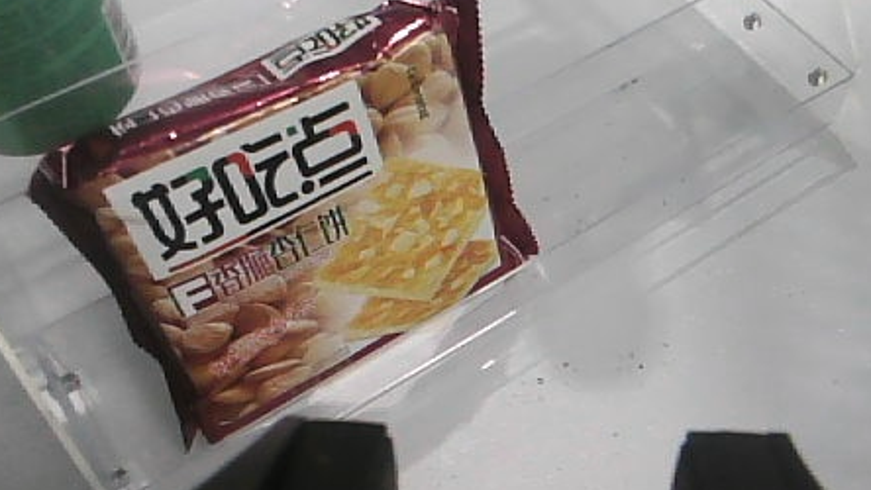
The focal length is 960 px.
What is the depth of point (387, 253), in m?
0.338
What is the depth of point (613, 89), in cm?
46.6
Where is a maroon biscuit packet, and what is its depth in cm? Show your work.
Position in the image: (277, 216)
Edges: (119, 303), (488, 119)
Span in the image = √((488 − 119)² + (303 − 119)²) = 412 px
Physical span ≈ 13.4 cm
Distance = focal length × physical span ÷ span in the image = 960 × 13.4 ÷ 412 = 31.2 cm
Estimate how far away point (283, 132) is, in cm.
29.1
